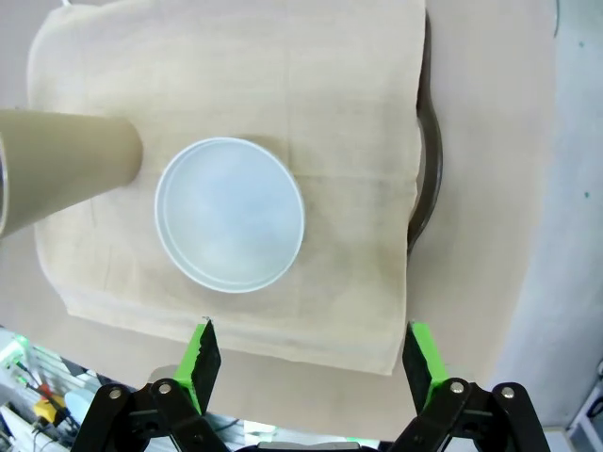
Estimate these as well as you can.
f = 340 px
Prompt: Report the depth value at the bowl seen at (231,215).
A) 14.4 centimetres B) 7.5 centimetres C) 27.7 centimetres
Response: C

Prompt: What's the depth to the spot at (117,72)?
A) 13.2 centimetres B) 6.6 centimetres C) 26.5 centimetres D) 3.3 centimetres
Response: C

Prompt: Need to know if the spot at (587,346) is further from the camera than the spot at (132,299).
A) Yes B) No
Response: A

Prompt: How far back from the lens is the spot at (521,249)?
A) 11.6 centimetres B) 17.5 centimetres C) 26.5 centimetres D) 40.0 centimetres
Response: C

Prompt: Need to know the nearer one: the spot at (137,336) or the spot at (334,72).
A) the spot at (137,336) B) the spot at (334,72)
Response: B

Prompt: How far from the camera would you say the spot at (137,337) is?
A) 35.9 centimetres B) 104.3 centimetres C) 61.2 centimetres D) 178.0 centimetres
Response: A

